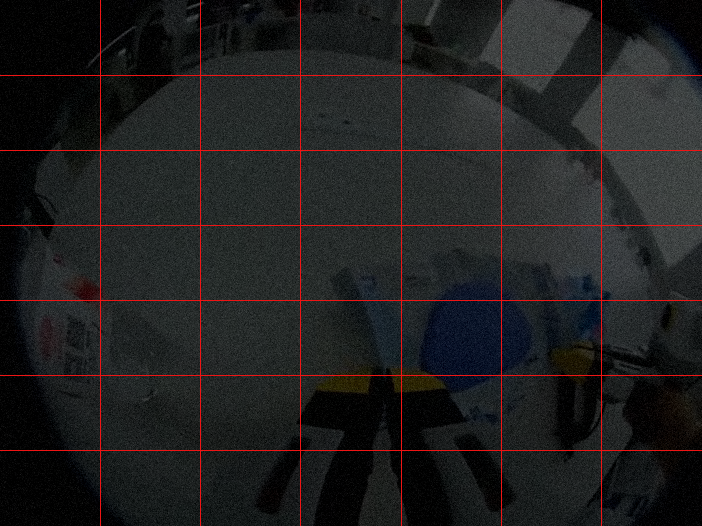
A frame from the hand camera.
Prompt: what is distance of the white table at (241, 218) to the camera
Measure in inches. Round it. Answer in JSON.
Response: {"result_in": 6}

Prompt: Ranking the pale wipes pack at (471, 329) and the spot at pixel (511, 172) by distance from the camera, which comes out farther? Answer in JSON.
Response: {"result": "spot at pixel (511, 172)"}

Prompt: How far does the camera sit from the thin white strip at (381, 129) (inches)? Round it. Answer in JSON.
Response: {"result_in": 10}

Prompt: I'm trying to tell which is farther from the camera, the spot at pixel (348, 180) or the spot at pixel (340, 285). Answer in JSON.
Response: {"result": "spot at pixel (348, 180)"}

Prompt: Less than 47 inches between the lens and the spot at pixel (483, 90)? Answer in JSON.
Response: {"result": false}

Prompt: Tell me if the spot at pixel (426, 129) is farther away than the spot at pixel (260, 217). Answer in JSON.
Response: {"result": true}

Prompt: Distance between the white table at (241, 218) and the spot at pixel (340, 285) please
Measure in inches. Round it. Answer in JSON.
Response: {"result_in": 4}

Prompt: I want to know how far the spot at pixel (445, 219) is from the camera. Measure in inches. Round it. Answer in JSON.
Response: {"result_in": 8}

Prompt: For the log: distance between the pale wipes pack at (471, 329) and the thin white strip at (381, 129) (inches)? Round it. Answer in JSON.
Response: {"result_in": 10}

